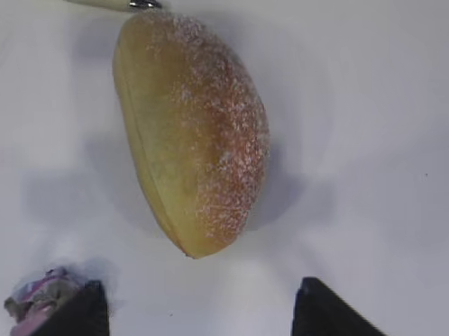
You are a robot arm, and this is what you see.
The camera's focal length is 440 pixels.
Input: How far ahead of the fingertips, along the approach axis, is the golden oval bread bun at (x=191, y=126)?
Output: 6.9 centimeters
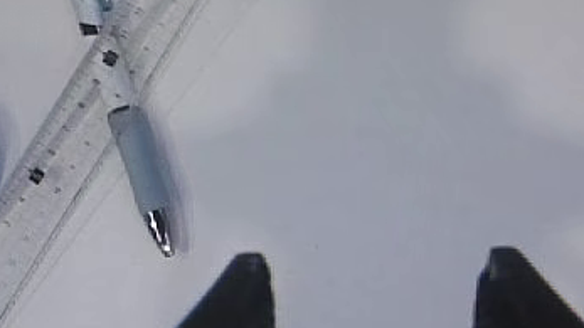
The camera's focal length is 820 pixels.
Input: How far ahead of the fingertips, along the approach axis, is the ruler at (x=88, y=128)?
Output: 17.5 centimeters
